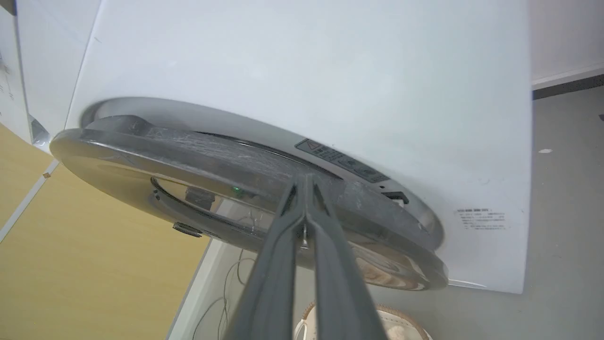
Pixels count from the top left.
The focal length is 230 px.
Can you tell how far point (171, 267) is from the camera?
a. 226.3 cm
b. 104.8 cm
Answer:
b. 104.8 cm
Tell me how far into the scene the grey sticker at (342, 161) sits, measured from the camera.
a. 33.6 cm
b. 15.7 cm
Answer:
b. 15.7 cm
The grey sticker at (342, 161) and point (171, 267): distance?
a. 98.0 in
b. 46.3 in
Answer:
b. 46.3 in
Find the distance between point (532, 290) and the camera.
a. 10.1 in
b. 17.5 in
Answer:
b. 17.5 in
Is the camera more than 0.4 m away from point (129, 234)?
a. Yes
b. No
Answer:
a. Yes
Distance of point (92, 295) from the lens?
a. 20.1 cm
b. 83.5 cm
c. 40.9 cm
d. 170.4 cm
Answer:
b. 83.5 cm
